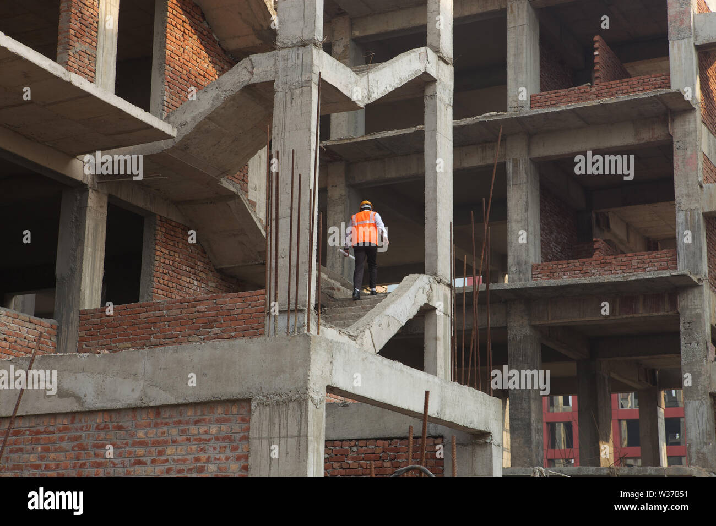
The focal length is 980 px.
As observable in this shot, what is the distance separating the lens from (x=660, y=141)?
23.0 meters

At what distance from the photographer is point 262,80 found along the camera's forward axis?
13.0m

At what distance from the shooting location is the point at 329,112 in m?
13.5

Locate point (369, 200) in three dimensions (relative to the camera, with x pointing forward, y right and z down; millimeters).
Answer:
(27359, 314, -1756)

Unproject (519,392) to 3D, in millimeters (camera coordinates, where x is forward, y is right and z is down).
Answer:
(23031, 3777, 3041)

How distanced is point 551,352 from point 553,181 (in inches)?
246

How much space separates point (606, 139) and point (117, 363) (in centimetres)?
1628

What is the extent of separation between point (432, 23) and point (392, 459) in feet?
22.8

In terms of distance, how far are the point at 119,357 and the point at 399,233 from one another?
67.2ft

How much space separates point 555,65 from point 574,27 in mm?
1139

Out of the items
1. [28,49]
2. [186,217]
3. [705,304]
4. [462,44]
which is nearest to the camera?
[28,49]

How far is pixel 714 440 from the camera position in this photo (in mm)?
20953

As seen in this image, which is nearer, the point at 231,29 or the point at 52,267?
the point at 231,29

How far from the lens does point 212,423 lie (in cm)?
947

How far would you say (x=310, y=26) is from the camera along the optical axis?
1193 centimetres

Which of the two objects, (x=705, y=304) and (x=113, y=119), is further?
(x=705, y=304)

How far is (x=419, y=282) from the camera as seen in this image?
1364 centimetres

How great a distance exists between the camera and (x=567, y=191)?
26688 millimetres

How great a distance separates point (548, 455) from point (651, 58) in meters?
40.4

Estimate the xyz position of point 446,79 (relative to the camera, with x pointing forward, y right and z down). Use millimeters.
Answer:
(15188, 1367, -2840)

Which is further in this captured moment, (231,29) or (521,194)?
(521,194)

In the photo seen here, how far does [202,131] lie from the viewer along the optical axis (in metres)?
15.0

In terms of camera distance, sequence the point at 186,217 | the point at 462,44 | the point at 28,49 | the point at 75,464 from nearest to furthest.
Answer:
the point at 75,464, the point at 28,49, the point at 186,217, the point at 462,44
